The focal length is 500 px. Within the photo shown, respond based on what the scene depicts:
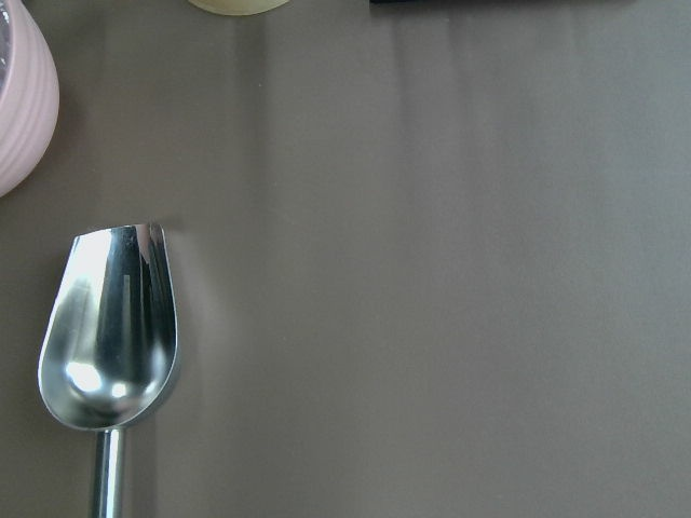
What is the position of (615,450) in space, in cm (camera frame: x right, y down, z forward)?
(16.3, 11.7, 30.2)

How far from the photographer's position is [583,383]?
0.310 meters

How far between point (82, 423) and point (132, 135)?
8.23 inches

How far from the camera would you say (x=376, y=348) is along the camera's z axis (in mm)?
331

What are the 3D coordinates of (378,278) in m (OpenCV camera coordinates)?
(0.021, 0.015, 0.338)

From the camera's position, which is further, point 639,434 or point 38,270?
point 38,270

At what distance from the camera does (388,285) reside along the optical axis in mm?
336

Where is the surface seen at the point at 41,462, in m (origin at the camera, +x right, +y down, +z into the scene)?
(-0.215, 0.144, 0.350)

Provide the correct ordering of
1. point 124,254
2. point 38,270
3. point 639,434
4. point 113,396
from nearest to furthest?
point 639,434, point 113,396, point 124,254, point 38,270

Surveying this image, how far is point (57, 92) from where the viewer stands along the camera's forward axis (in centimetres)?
35.8

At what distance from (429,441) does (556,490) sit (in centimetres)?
8.0

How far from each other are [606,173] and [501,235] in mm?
79

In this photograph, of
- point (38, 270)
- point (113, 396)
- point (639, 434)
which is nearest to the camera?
point (639, 434)

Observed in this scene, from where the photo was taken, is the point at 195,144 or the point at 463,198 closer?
the point at 463,198

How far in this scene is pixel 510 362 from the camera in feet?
1.044

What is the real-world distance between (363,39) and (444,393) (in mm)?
256

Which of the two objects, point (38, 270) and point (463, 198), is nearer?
point (463, 198)

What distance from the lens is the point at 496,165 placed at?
13.31 inches

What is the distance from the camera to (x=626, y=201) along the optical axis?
0.323 m

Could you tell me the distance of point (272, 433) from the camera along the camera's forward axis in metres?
0.331

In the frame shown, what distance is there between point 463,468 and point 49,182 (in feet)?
1.196

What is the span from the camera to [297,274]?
1.135ft

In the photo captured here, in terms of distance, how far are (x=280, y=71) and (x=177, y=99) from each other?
0.082m
